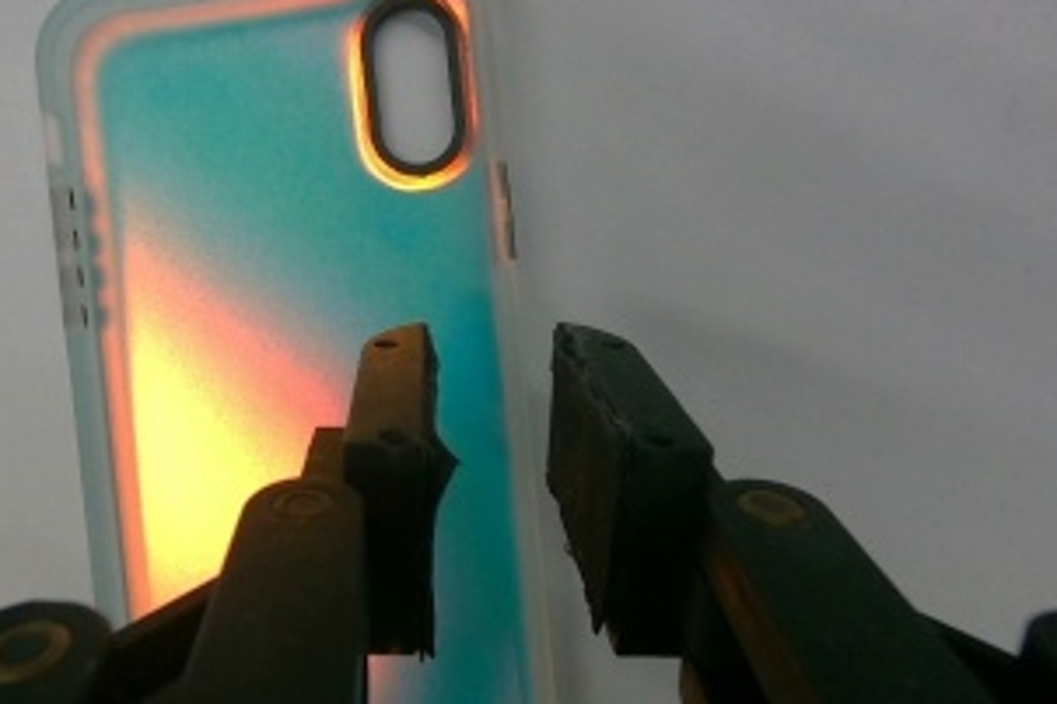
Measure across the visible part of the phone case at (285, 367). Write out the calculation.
Real span ≈ 7.6 cm
Opposite edges: (74, 389), (513, 345)
Apparent span = √((513 − 74)² + (389 − 345)²) = 441 px
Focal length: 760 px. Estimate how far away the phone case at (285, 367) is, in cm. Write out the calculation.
Distance from the camera = focal length × real span / apparent span = 760 × 7.6 / 441 = 13.1 cm
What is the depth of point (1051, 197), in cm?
12.3
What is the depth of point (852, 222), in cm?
12.5
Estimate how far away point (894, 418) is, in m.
0.12
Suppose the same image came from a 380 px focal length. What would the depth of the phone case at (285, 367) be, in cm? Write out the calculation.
Distance from the camera = focal length × real span / apparent span = 380 × 7.6 / 441 = 6.5 cm
